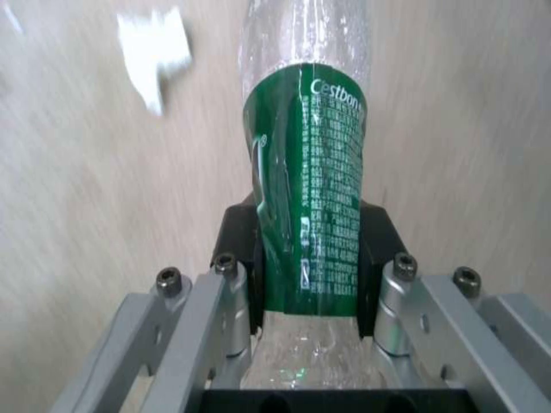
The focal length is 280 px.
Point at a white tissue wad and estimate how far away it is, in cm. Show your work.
Location: (154, 43)
Opposite edges: (126, 68), (190, 52)
Size in the image = √((190 - 126)² + (68 - 52)²) = 66 px
Physical size ≈ 6.7 cm
Distance from the camera = focal length × physical size / size in the image = 280 × 6.7 / 66 = 28.4 cm
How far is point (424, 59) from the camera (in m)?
0.246
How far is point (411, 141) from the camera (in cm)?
22.0
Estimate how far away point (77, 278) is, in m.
0.217
